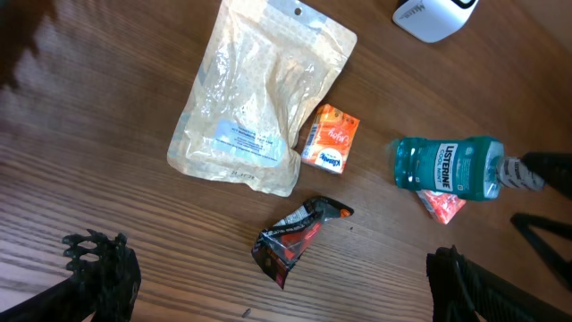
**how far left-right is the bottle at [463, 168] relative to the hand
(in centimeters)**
20.4 cm to the right.

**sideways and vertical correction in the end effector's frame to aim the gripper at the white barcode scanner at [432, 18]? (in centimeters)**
19.5 cm to the right / 7.5 cm up.

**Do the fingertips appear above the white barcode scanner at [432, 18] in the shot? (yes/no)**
No.

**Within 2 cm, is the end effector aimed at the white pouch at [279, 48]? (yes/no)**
No.

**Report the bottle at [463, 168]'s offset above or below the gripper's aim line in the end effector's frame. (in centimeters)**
8.1 cm down.

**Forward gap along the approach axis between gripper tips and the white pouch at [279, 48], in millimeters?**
272 mm.

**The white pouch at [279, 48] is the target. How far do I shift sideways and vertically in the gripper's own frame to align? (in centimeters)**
0.8 cm to the left / 4.3 cm up.

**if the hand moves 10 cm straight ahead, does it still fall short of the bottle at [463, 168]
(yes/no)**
Yes.

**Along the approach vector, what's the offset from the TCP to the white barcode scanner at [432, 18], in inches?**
14.3 in.

